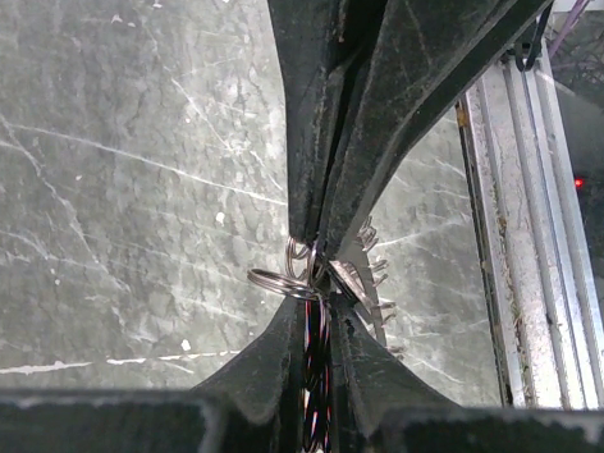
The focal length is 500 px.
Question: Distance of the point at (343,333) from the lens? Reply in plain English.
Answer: It's roughly 10.9 cm from the lens.

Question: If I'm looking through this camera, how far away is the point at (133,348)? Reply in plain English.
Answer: 41.0 cm.

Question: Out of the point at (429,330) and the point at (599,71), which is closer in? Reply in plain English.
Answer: It's the point at (429,330).

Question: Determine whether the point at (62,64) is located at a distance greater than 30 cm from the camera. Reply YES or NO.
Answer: YES.

